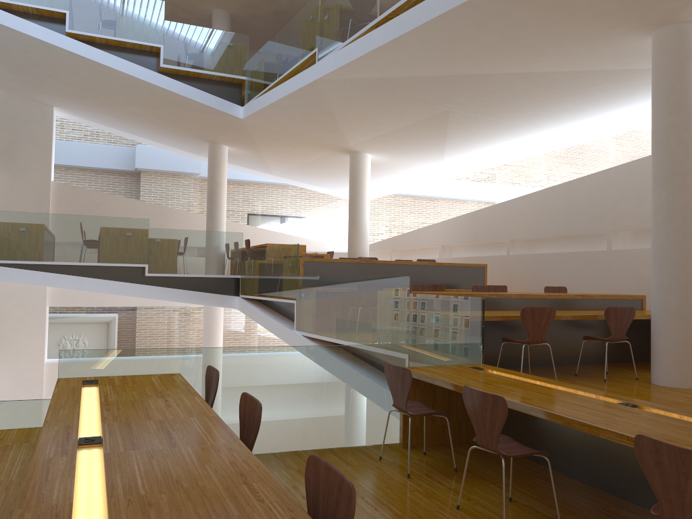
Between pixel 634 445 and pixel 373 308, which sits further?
pixel 373 308

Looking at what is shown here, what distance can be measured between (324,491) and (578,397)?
7.26 feet

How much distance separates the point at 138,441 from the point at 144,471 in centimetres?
39

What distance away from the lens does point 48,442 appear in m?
2.36

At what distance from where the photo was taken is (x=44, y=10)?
9614 millimetres

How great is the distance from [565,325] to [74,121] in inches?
477

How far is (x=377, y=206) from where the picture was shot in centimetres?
1550

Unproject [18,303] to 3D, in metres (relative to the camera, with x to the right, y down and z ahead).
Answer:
(-7.18, 0.96, 13.14)

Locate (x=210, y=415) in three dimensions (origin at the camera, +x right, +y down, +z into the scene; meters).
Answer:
(-0.65, 0.75, 2.86)

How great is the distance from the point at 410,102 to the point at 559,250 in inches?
135

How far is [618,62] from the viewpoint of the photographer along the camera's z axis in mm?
6529

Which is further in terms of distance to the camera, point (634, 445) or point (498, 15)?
point (498, 15)

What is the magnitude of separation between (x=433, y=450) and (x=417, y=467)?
0.45m

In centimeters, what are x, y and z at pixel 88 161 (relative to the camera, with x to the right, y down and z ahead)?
(-605, -231, 1410)

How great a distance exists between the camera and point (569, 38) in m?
5.91

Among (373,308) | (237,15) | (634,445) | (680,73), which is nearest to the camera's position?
(634,445)

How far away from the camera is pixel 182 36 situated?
10.4 m

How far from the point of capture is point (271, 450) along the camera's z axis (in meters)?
4.34

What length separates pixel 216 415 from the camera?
2881mm

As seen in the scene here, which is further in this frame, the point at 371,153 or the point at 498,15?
the point at 371,153

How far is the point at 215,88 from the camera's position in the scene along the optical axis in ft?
35.7

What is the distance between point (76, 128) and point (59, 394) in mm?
12297

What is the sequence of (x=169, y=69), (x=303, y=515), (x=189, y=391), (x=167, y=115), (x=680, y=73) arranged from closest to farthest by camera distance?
(x=303, y=515), (x=189, y=391), (x=680, y=73), (x=169, y=69), (x=167, y=115)
